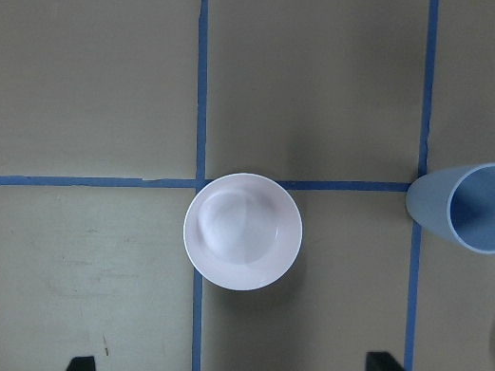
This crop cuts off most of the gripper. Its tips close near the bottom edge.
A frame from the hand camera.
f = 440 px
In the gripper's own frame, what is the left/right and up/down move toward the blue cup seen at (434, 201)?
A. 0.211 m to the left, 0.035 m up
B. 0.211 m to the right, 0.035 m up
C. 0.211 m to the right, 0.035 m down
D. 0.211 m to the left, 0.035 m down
B.

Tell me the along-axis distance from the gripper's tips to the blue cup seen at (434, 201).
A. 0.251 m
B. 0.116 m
A.

